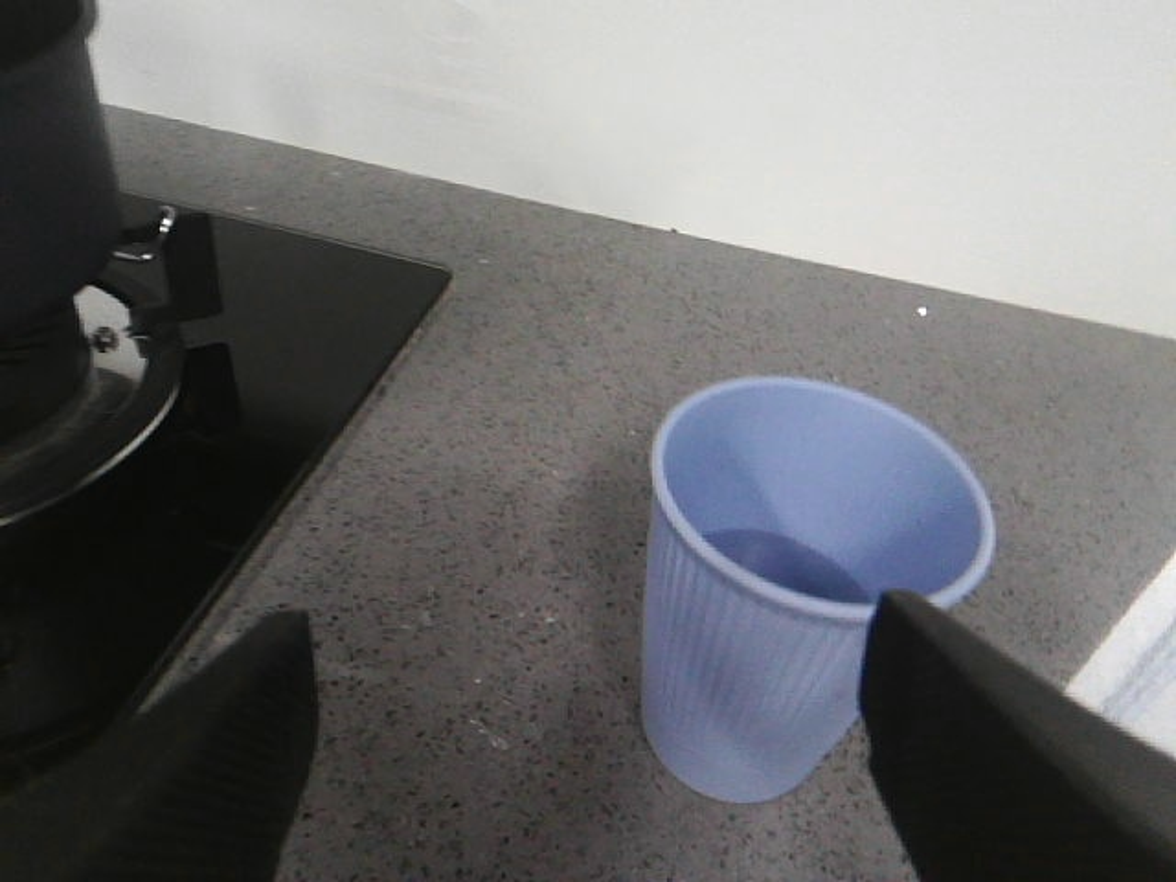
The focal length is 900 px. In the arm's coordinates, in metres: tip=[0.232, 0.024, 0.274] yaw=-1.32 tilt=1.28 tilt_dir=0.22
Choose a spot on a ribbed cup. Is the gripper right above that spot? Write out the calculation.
Ribbed cup: pixel (809, 579)
Spot straight below the gripper: below the picture
Offset right in the picture ≈ 0.074 m
Offset up in the picture ≈ 0.109 m
Picture right, in the arm's axes = (cos(yaw), sin(yaw)) = (cos(-1.32), sin(-1.32)) = (0.248, -0.969)
Picture up, in the arm's axes = (-sin(yaw), cos(yaw)) = (0.969, 0.248)
Move = offset right × picture right + offset up × picture up = 0.074 × (0.248, -0.969) + 0.109 × (0.969, 0.248) = (0.124, -0.045) m
New position = tip + move = (0.232, 0.024) + (0.124, -0.045) = (0.356, -0.021) m
Distance to move = √(0.124² + (-0.045)²) = 0.132 m
Lined up (within 0.02 m)? 0.132 ≥ 0.02, so no
